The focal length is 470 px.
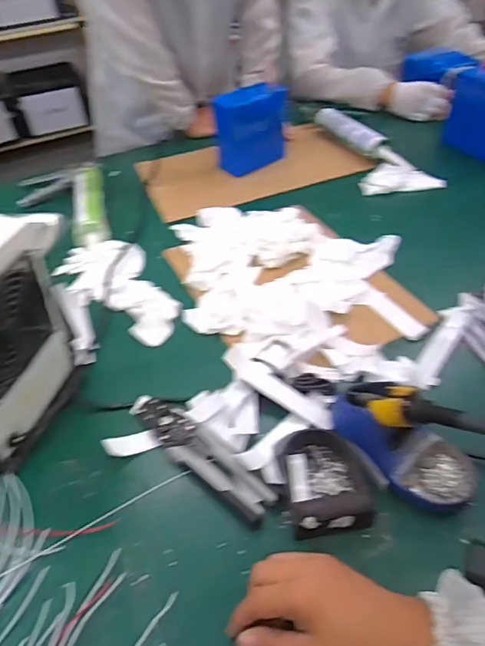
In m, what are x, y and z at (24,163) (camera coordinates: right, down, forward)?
(-1.030, -0.757, 2.228)

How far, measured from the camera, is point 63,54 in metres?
2.36

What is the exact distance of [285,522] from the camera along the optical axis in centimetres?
45.5

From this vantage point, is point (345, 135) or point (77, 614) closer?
point (77, 614)

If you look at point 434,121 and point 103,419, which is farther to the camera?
point 434,121

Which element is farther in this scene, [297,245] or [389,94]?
[389,94]

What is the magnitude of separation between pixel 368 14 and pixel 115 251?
99.4cm

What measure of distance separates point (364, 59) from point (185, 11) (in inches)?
23.55

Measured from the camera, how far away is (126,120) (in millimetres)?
1141

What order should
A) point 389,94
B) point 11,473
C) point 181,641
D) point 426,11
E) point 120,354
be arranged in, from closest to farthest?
point 181,641
point 11,473
point 120,354
point 389,94
point 426,11

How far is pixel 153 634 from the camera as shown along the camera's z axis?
0.39 metres

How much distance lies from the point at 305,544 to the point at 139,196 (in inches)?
28.51

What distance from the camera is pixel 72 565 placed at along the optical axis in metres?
0.43

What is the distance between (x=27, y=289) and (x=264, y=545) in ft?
1.10

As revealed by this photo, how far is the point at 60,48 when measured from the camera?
2344mm

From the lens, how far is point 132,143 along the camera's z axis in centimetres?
117.9

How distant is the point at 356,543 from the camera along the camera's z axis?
0.43m

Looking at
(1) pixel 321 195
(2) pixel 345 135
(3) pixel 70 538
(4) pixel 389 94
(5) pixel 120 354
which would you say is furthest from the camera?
(4) pixel 389 94

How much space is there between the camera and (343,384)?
22.11 inches

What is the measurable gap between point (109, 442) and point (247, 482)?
0.515ft

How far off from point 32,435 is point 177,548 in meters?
0.22

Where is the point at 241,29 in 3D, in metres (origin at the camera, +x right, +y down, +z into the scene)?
(-0.002, -0.627, 1.006)

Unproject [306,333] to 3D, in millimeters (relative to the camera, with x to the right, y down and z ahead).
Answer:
(86, 14, 628)
